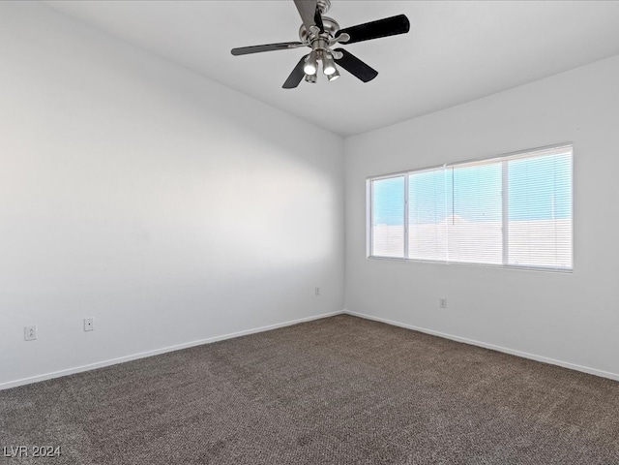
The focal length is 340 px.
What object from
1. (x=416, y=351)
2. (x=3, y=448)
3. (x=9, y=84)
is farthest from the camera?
(x=416, y=351)

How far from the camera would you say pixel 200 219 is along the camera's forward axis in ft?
12.6

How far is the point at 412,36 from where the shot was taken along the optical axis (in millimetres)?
2801

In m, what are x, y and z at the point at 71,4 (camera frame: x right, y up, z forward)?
(-2.05, 1.96, 2.95)

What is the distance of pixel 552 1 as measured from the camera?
90.4 inches

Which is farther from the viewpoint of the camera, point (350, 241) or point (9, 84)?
point (350, 241)

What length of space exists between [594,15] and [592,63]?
72cm

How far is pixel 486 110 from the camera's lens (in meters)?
3.64

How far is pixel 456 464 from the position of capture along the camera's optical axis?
1.81 metres

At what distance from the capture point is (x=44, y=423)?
2236 millimetres

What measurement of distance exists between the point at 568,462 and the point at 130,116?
425 cm

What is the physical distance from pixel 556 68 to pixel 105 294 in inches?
181

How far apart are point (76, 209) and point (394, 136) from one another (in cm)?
370

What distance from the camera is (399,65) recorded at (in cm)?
323

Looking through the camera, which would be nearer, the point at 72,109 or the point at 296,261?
the point at 72,109

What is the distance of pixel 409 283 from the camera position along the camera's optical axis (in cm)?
440

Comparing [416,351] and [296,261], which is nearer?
[416,351]

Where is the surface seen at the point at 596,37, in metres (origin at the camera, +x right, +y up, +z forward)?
(2.17, 1.48, 2.60)

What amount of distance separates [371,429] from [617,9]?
3197 mm

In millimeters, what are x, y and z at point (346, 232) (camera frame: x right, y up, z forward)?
(572, -7, 5277)

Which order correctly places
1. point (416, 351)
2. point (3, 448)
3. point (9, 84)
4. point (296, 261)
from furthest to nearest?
point (296, 261), point (416, 351), point (9, 84), point (3, 448)

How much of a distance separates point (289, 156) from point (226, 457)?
3.58 metres

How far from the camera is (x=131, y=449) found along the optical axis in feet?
6.42
